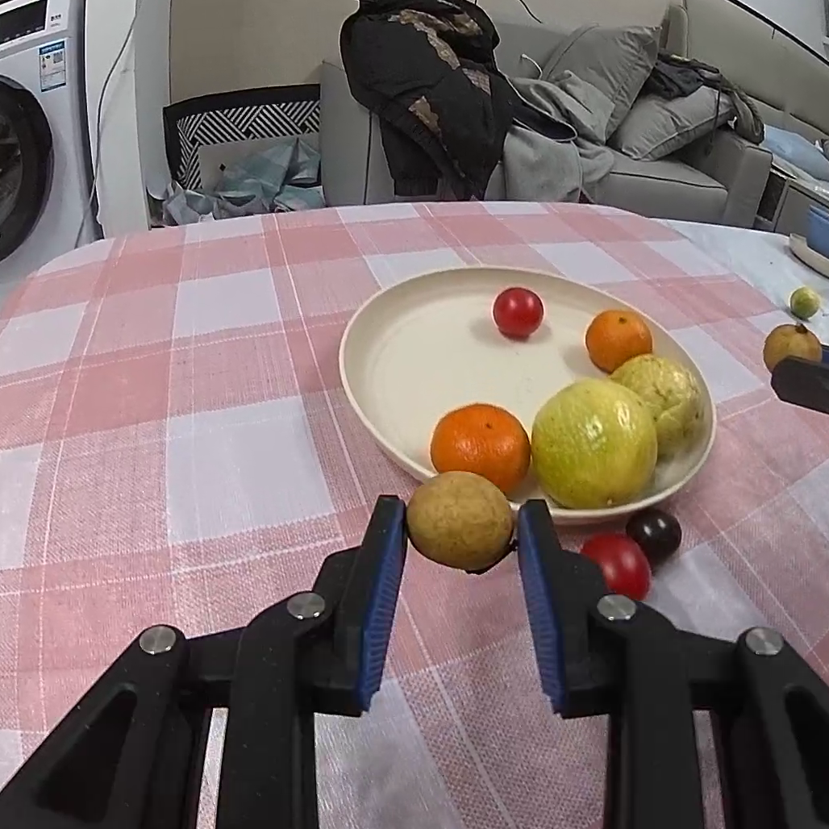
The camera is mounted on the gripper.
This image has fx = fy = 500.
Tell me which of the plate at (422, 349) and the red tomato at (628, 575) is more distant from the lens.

the plate

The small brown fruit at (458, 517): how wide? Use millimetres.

25 mm

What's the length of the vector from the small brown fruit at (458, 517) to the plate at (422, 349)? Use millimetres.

179 mm

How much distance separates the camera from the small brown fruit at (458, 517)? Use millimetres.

110 mm

